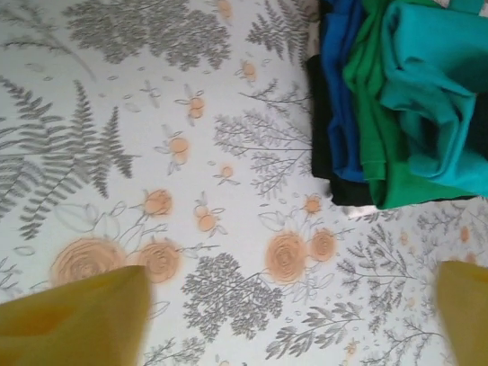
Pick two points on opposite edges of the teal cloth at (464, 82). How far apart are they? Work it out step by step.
Actual size ≈ 14.0 cm
Edges: (454, 186), (471, 13)
Size in the image = √((471 - 454)² + (186 - 13)²) = 174 px
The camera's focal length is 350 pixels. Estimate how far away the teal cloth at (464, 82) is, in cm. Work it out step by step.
Distance = focal length · actual size / size in the image = 350 · 14.0 / 174 = 28.2 cm
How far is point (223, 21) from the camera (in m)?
0.301
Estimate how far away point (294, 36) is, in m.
0.347
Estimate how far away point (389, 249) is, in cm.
37.1
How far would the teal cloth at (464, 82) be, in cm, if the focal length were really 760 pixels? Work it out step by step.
Distance = focal length · actual size / size in the image = 760 · 14.0 / 174 = 61.1 cm
